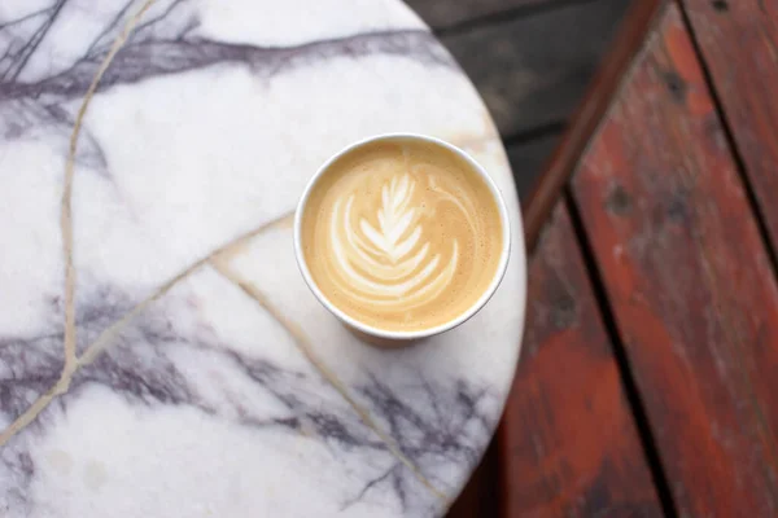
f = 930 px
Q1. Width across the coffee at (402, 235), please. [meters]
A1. 0.080 m.

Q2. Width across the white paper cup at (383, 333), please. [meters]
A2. 0.085 m.

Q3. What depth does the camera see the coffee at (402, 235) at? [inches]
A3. 15.5 in.

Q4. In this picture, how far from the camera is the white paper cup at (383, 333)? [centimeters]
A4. 36.8 cm.

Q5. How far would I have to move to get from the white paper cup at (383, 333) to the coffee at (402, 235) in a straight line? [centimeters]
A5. 4.8 cm.

